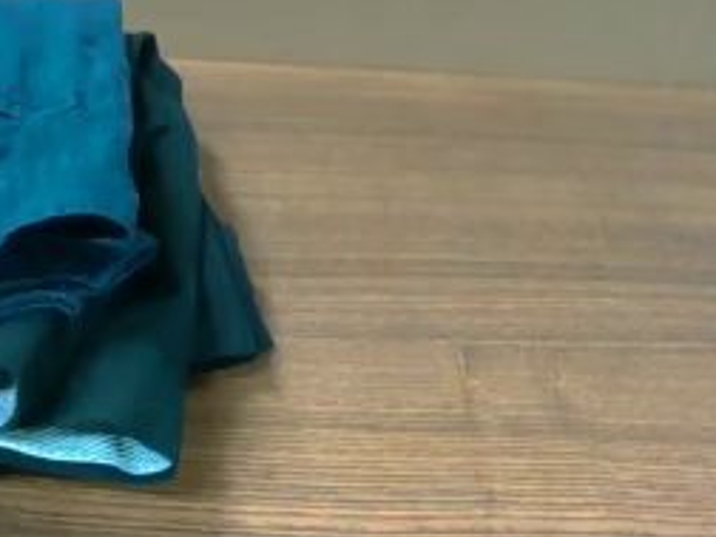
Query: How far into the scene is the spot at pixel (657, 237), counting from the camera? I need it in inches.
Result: 18.7 inches
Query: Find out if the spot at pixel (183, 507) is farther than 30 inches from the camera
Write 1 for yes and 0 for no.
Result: 0
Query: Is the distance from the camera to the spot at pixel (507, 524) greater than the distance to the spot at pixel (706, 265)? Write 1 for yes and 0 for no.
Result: 0
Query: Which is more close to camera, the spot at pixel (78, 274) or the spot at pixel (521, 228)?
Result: the spot at pixel (78, 274)
